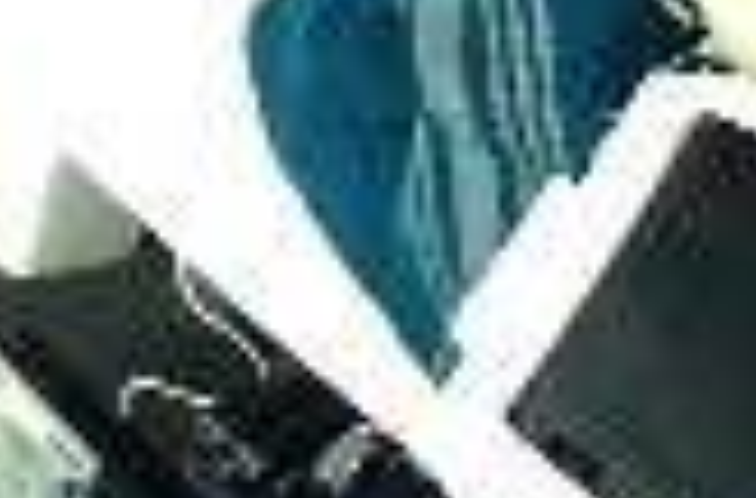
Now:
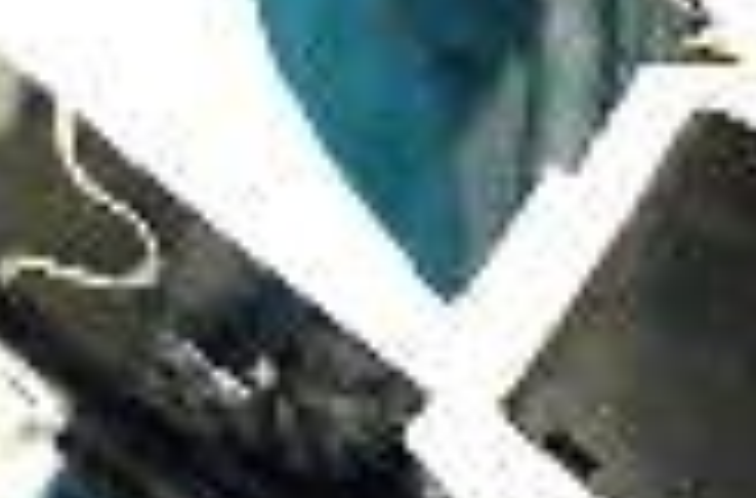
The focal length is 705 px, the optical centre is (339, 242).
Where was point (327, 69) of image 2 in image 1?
[313, 143]
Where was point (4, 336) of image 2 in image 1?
[57, 405]
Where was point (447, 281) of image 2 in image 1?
[421, 330]
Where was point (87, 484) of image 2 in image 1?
out of view
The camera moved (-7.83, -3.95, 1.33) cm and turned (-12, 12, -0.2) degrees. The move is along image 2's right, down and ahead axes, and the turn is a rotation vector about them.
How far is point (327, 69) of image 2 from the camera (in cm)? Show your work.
In image 1: (313, 143)
Lens distortion: small
With the camera's turn undone = (313, 143) rotated by (12, -12, 0.2) degrees = (156, -21)
Parallax in x = 156 - 327 = -171 px
Pixels from centre = 156 - 339 = -183 px
Depth = (focal length × move right - pixels from centre × move ahead) / parallax = (705 × (-7.83) - (-183) × 1.33) / (-171) = (-5520.15 - (-243.39)) / (-171) = -5276.76 / (-171) = 30.9 cm
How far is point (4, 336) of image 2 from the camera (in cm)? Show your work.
In image 1: (57, 405)
Lens distortion: too large to triangulate
Depth ≈ 37.8 cm
